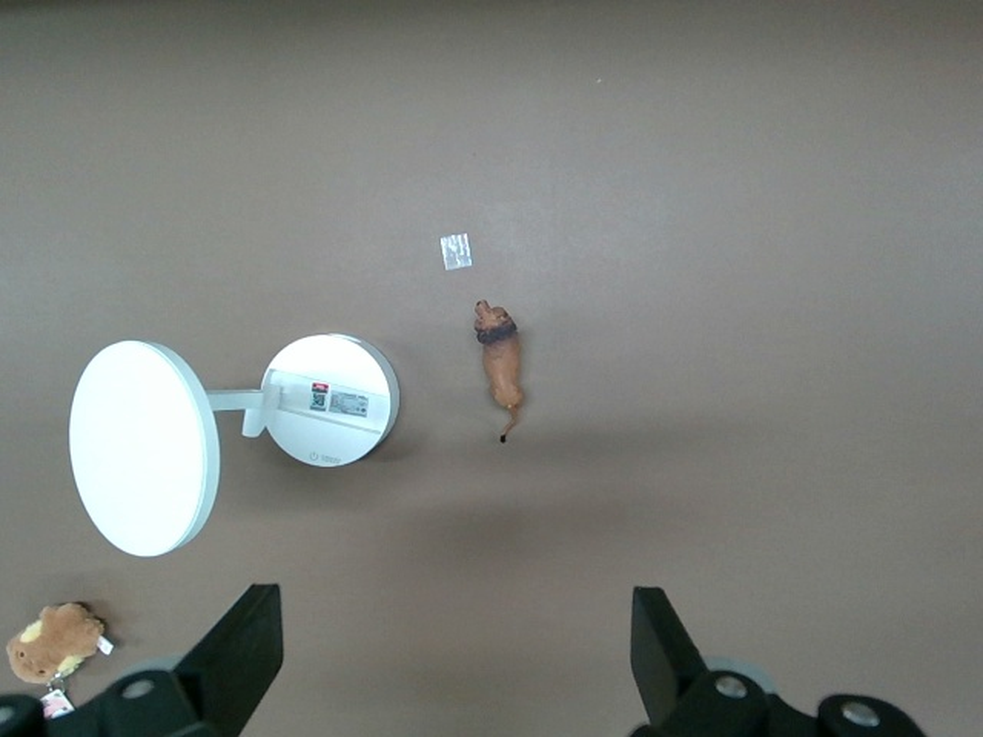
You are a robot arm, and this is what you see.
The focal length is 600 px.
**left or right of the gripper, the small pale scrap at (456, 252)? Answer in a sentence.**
To reach the small pale scrap at (456, 252), the hand has to go left.

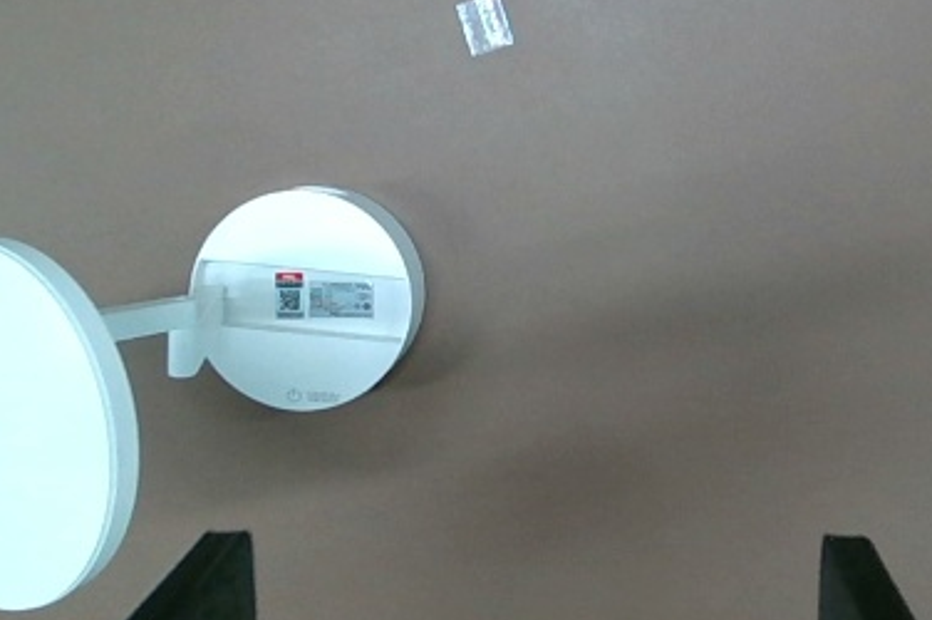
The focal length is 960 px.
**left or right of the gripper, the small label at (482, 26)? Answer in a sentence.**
To reach the small label at (482, 26), the hand has to go left.

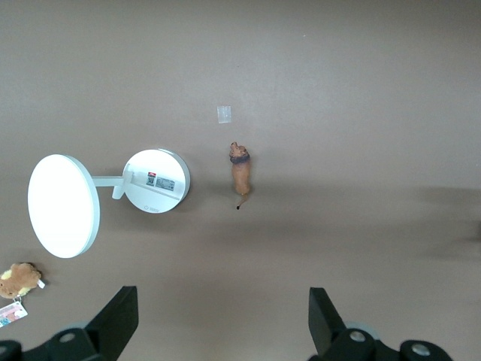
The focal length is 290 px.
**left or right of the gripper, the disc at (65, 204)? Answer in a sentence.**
To reach the disc at (65, 204), the hand has to go left.

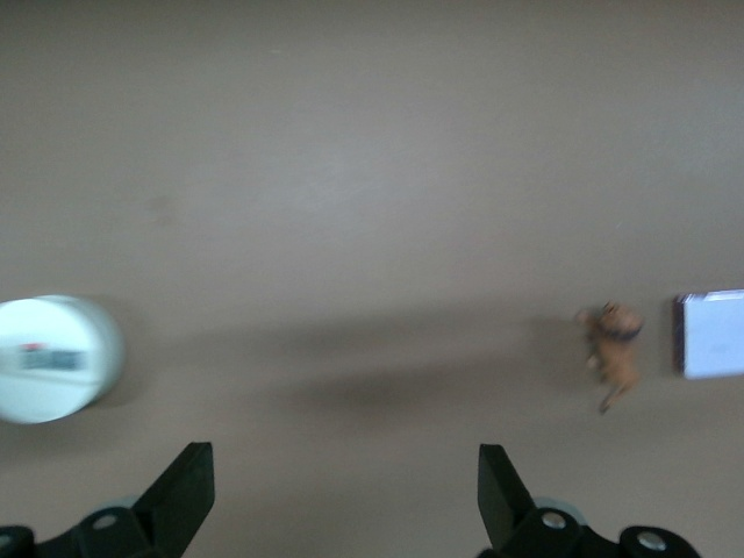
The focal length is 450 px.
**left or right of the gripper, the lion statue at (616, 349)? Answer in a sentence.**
To reach the lion statue at (616, 349), the hand has to go right.

